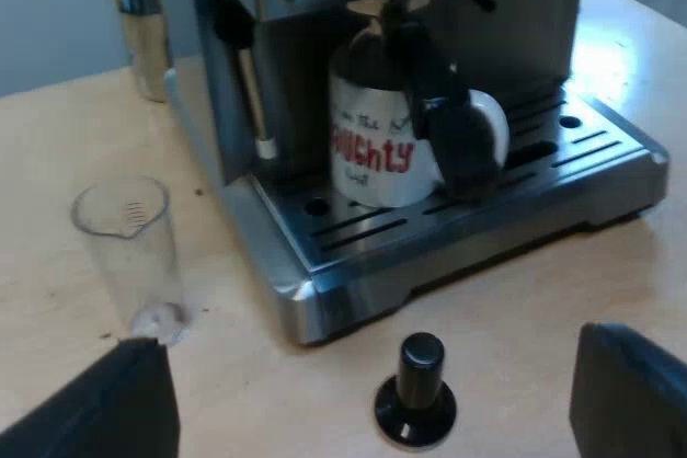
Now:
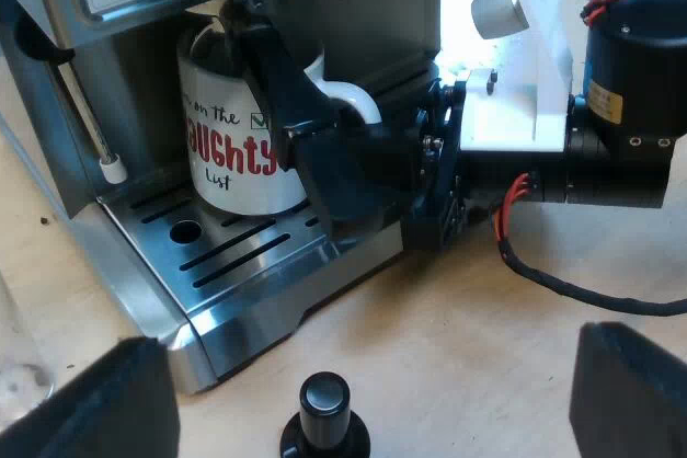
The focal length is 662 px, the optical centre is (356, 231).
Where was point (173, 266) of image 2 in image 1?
[304, 233]
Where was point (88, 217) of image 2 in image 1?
[240, 186]
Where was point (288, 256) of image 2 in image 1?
[405, 237]
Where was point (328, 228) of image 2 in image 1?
[450, 184]
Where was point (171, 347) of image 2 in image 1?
[293, 298]
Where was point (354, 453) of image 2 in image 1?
[441, 416]
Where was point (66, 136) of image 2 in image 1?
[233, 113]
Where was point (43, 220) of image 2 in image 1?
[198, 191]
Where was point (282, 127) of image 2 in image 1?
[421, 101]
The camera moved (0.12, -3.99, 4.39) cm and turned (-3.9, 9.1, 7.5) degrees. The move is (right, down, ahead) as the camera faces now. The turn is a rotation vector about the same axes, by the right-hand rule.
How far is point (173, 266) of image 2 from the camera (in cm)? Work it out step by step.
Match in image 1: (304, 233)
Lens distortion: small
With the camera's turn undone = (304, 233) rotated by (3.9, -9.1, -7.5) degrees = (194, 201)
Parallax in y = 201 − 266 = -65 px
Pixels from centre = 201 − 231 = -30 px
Depth = (focal length × move down − pixels from centre × move ahead) ÷ parallax = (662 × (-3.99) − (-30) × 4.39) ÷ (-65) = (-2641.38 − (-131.7)) ÷ (-65) = -2509.68 ÷ (-65) = 38.6 cm
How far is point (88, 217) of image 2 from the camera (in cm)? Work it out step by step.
Match in image 1: (240, 186)
Lens distortion: small
With the camera's turn undone = (240, 186) rotated by (3.9, -9.1, -7.5) degrees = (118, 161)
Parallax in y = 161 − 217 = -56 px
Pixels from centre = 161 − 231 = -70 px
Depth = (focal length × move down − pixels from centre × move ahead) ÷ parallax = (662 × (-3.99) − (-70) × 4.39) ÷ (-56) = (-2641.38 − (-307.3)) ÷ (-56) = -2334.08 ÷ (-56) = 41.7 cm
